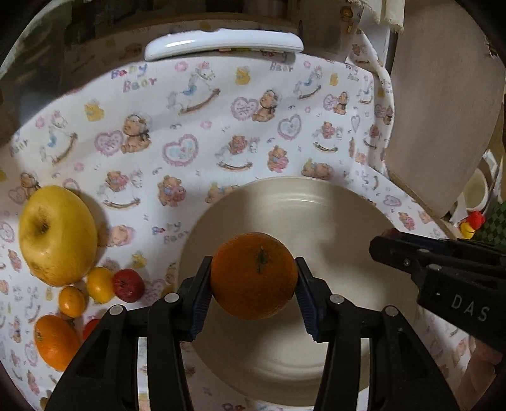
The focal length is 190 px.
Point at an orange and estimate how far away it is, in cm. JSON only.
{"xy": [253, 274], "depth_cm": 9.1}
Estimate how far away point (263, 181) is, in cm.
18.3
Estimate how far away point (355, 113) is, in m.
0.249
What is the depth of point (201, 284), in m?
0.091
